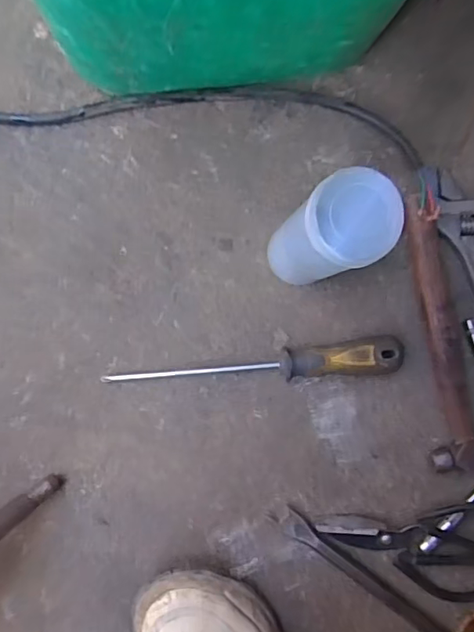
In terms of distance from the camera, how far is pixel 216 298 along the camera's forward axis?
1.558 ft

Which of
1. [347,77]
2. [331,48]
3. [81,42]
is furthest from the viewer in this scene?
[347,77]

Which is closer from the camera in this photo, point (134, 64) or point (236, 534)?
point (134, 64)

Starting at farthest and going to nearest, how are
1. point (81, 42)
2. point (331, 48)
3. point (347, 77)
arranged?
point (347, 77)
point (331, 48)
point (81, 42)

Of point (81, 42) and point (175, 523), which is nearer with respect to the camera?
point (81, 42)

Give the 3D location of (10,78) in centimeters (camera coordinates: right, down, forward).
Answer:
(-17.7, -18.3, 46.6)

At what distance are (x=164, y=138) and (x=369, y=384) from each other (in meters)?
0.270

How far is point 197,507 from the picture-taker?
46.3 cm

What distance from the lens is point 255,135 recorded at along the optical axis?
48.6cm

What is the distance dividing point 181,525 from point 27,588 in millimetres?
138

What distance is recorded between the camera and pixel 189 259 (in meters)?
0.474

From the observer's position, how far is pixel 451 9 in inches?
20.14

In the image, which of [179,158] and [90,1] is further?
[179,158]

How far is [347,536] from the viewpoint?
468mm

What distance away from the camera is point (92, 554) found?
45.3 centimetres

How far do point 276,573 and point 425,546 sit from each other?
137 mm

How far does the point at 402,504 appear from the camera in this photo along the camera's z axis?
0.480m

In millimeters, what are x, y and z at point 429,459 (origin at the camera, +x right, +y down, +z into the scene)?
(175, 130, 477)

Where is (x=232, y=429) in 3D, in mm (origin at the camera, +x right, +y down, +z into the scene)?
(-4, 100, 470)

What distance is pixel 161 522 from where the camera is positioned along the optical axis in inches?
18.07

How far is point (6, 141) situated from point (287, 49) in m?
0.229

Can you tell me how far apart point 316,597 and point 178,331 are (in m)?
0.272

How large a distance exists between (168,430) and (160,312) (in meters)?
0.100
